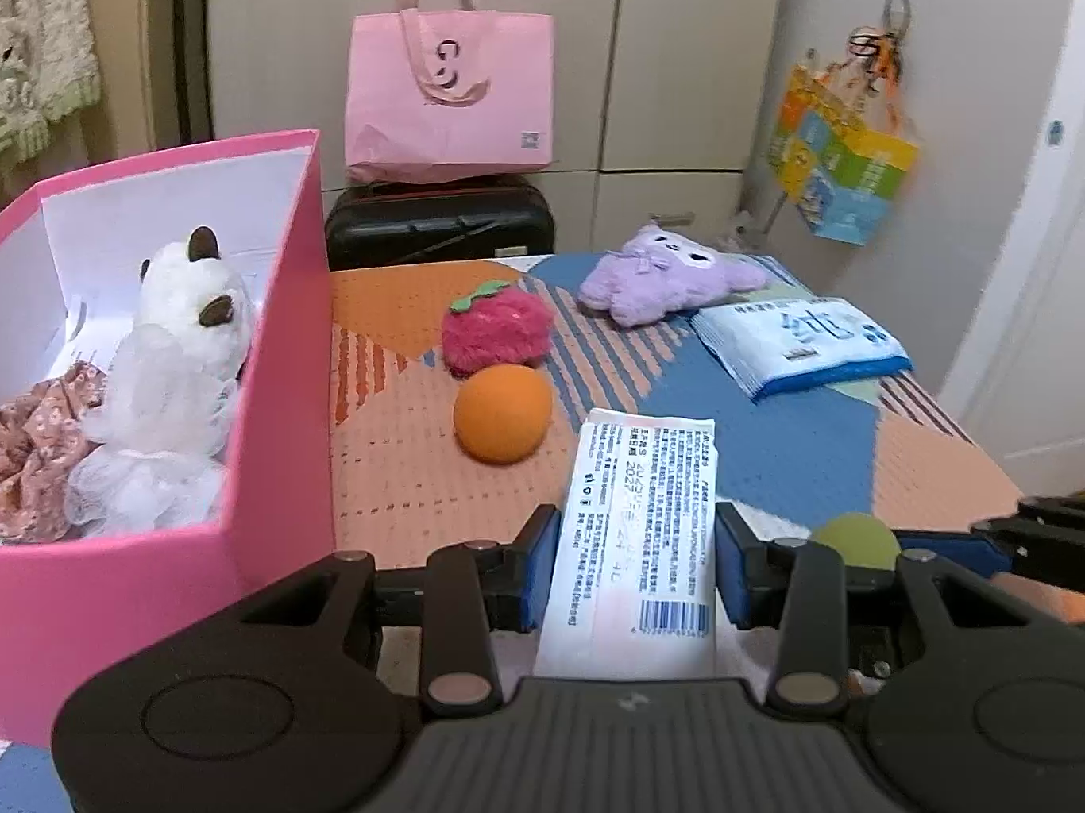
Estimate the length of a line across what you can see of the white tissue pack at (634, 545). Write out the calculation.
True span ≈ 3.7 cm
Opposite edges: (558, 542), (714, 549)
Span in pixels = sqrt((714 - 558)^2 + (549 - 542)^2) = 156 px
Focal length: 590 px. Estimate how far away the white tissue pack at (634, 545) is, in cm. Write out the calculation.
Distance = focal length * true span / span in pixels = 590 * 3.7 / 156 = 14.0 cm
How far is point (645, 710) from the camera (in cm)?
5.6
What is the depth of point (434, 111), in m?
0.768
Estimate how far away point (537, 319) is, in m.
0.295
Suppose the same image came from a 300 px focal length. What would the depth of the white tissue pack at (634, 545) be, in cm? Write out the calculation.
Distance = focal length * true span / span in pixels = 300 * 3.7 / 156 = 7.1 cm
